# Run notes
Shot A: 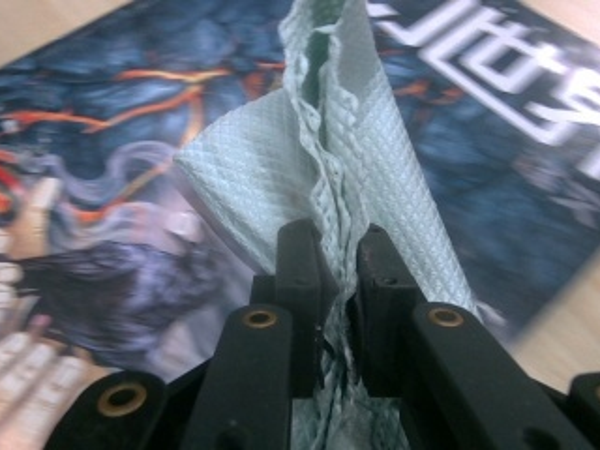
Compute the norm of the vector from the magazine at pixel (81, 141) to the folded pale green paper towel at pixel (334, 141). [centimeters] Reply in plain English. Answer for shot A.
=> The straight-line distance between the magazine at pixel (81, 141) and the folded pale green paper towel at pixel (334, 141) is 9 cm.
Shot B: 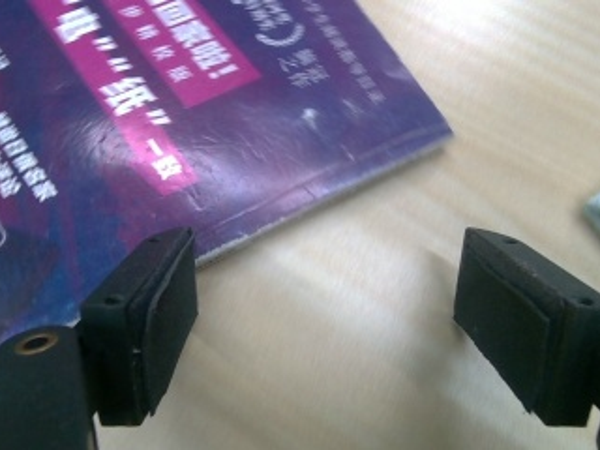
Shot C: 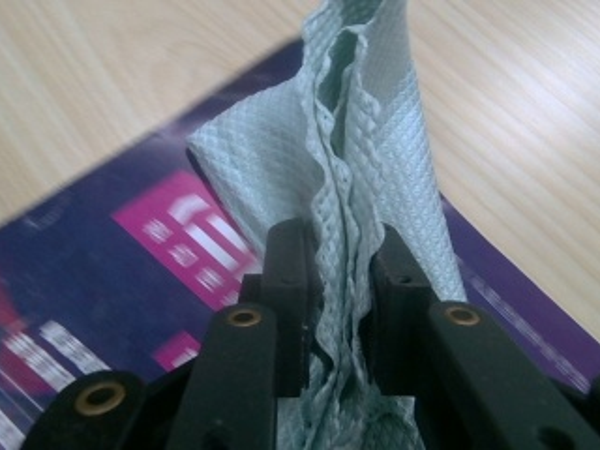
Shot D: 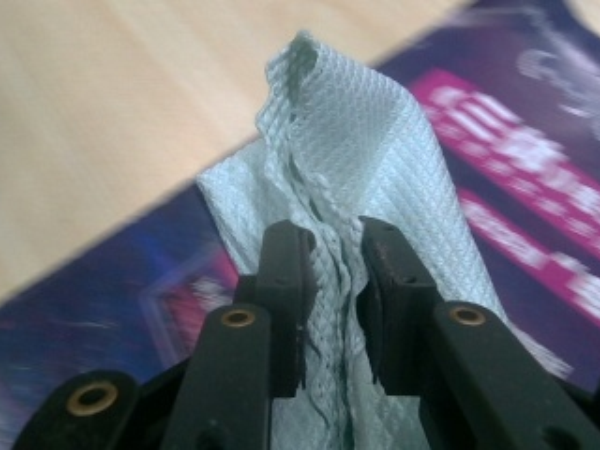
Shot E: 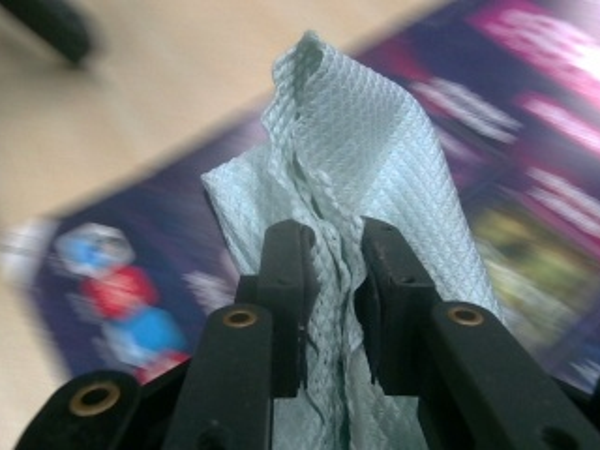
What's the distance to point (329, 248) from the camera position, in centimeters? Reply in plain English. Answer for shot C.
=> The distance from the camera to point (329, 248) is 9 cm.
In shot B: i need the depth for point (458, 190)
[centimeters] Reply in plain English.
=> Relative to the camera, point (458, 190) sits at a depth of 12 cm.
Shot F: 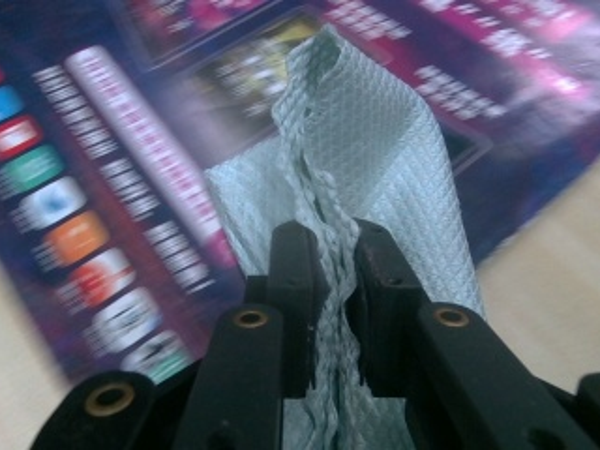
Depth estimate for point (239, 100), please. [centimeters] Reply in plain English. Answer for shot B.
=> Measured from the camera, point (239, 100) is 12 cm away.
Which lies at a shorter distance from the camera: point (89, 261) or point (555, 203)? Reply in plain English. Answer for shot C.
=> Between point (89, 261) and point (555, 203), the one that comes first in depth is point (89, 261).
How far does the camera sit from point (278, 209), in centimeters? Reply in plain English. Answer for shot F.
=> Relative to the camera, point (278, 209) sits at a depth of 10 cm.
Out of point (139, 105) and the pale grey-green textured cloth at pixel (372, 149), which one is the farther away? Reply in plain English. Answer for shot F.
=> Of the pair point (139, 105) and the pale grey-green textured cloth at pixel (372, 149), the one farther out is point (139, 105).
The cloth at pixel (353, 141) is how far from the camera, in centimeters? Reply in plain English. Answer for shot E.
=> The camera is separated from the cloth at pixel (353, 141) by 11 cm.
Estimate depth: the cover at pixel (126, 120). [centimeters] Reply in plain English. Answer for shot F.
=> The range from the camera to the cover at pixel (126, 120) is 14 cm.
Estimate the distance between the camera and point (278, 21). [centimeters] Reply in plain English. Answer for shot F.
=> The picture puts point (278, 21) at a depth of 15 cm.
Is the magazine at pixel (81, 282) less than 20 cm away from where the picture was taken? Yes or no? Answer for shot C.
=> yes
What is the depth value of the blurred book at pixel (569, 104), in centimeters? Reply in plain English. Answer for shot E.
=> The blurred book at pixel (569, 104) appears at a camera distance of 15 cm.
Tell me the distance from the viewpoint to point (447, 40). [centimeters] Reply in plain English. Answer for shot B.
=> Point (447, 40) appears at a camera distance of 14 cm.
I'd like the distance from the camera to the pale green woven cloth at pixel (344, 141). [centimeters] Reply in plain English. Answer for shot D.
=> Looking through the camera, the pale green woven cloth at pixel (344, 141) is about 11 cm away.
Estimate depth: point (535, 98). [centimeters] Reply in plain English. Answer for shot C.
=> Looking through the camera, point (535, 98) is about 17 cm away.
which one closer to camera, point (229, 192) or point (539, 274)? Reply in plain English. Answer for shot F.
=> Looking at point (229, 192) and point (539, 274), the camera sits closer to point (229, 192).
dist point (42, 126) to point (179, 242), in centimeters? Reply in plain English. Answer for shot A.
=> The straight-line distance between point (42, 126) and point (179, 242) is 7 cm.
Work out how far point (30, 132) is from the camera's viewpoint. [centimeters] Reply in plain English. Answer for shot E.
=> The distance from the camera to point (30, 132) comes out to 15 cm.
